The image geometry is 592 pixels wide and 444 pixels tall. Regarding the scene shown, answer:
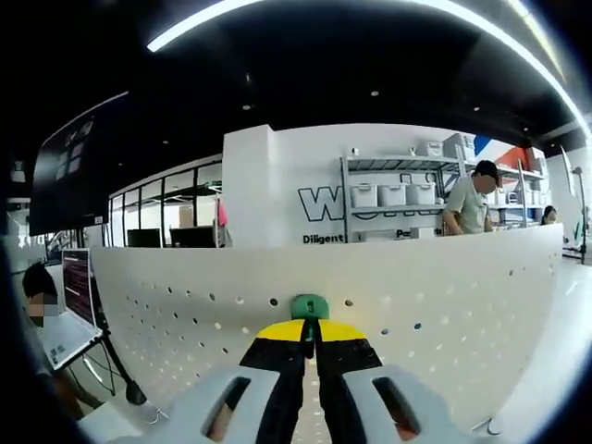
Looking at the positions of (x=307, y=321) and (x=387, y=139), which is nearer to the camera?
(x=307, y=321)

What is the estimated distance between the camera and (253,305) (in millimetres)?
123

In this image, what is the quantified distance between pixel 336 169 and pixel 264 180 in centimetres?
97.7

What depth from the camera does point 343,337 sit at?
0.284 feet

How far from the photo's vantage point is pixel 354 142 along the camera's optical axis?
8.233ft

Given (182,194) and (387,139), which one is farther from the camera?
(182,194)

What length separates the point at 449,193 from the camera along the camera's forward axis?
7.619 ft

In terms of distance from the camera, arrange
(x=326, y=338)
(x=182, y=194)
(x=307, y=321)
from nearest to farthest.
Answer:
1. (x=326, y=338)
2. (x=307, y=321)
3. (x=182, y=194)

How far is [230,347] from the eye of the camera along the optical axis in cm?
12.9

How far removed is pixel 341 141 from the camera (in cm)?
253.9

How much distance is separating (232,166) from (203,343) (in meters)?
2.76

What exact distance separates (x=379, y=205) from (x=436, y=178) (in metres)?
1.28

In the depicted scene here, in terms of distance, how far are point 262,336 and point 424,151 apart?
2705 millimetres

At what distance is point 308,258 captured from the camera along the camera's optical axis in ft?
0.38

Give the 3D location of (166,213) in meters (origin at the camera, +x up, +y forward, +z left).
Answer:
(0.314, 3.594, 3.141)

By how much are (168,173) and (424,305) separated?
480.3cm

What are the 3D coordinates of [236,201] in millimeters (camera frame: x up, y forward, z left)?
(354, 2540, 956)

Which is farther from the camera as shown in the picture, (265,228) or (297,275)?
(265,228)

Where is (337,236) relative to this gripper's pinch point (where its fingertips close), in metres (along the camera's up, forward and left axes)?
(-0.067, 2.452, -0.396)

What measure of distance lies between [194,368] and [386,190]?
2.11 m

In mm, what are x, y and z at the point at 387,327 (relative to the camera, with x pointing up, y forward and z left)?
(-68, 112, -54)

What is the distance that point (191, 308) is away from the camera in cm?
13.2

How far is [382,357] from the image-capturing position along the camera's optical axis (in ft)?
0.37

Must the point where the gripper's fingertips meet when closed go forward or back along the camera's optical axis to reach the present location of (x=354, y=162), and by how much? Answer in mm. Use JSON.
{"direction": "forward", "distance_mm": 1964}

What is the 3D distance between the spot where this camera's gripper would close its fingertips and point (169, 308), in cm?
13.9

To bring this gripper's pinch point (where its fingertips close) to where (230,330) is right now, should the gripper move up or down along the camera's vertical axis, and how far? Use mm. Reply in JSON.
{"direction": "down", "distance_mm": 24}

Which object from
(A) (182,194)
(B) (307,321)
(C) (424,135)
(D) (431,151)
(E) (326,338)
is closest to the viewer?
(E) (326,338)
